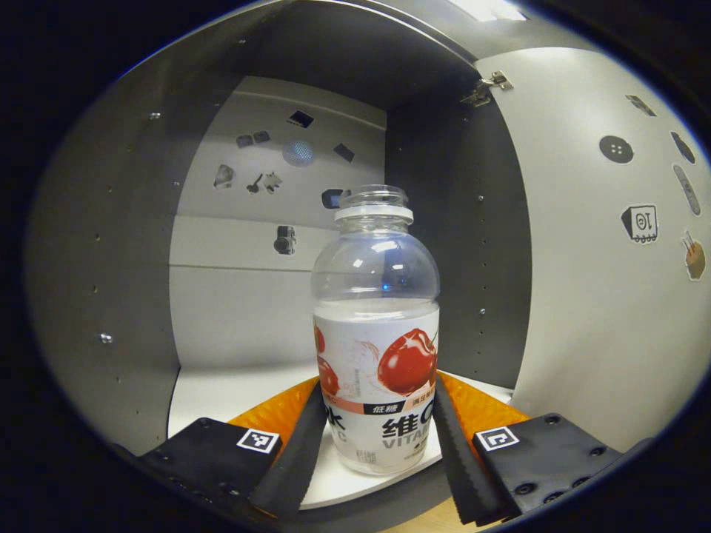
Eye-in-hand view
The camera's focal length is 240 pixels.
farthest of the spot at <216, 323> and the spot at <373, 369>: spot at <216, 323>
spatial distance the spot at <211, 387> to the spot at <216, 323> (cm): 11
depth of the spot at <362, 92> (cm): 40
